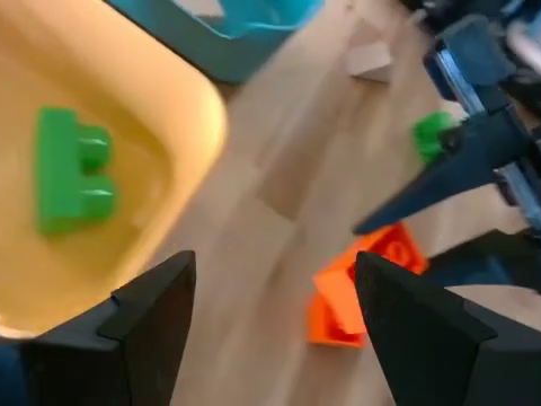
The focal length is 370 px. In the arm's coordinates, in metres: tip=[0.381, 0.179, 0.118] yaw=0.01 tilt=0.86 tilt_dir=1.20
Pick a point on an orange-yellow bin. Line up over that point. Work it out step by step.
Orange-yellow bin: at (180, 135)
Where the gripper would land: (180, 321)
Error right in the picture ≈ -0.018 m
Error up in the picture ≈ 0.102 m
Picture right, in the arm's axes = (cos(yaw), sin(yaw)) = (cos(0.01), sin(0.01)) = (1.000, 0.010)
Picture up, in the arm's axes = (-sin(yaw), cos(yaw)) = (-0.010, 1.000)
Move = error right × picture right + error up × picture up = -0.018 × (1.000, 0.010) + 0.102 × (-0.010, 1.000) = (-0.019, 0.102) m
New position = tip + move = (0.381, 0.179) + (-0.019, 0.102) = (0.362, 0.281) m
Length of the move = √((-0.019)² + 0.102²) = 0.104 m
Lined up to begin with (within 0.02 m)? 0.104 ≥ 0.02, so no
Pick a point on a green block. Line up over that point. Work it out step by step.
Green block: at (71, 169)
Where the gripper would land: (180, 321)
Error right in the picture ≈ -0.072 m
Error up in the picture ≈ 0.070 m
Picture right, in the arm's axes = (cos(yaw), sin(yaw)) = (cos(0.01), sin(0.01)) = (1.000, 0.010)
Picture up, in the arm's axes = (-sin(yaw), cos(yaw)) = (-0.010, 1.000)
Move = error right × picture right + error up × picture up = -0.072 × (1.000, 0.010) + 0.070 × (-0.010, 1.000) = (-0.073, 0.069) m
New position = tip + move = (0.381, 0.179) + (-0.073, 0.069) = (0.308, 0.248) m
Length of the move = √((-0.073)² + 0.069²) = 0.100 m
Lined up to begin with (within 0.02 m)? 0.100 ≥ 0.02, so no
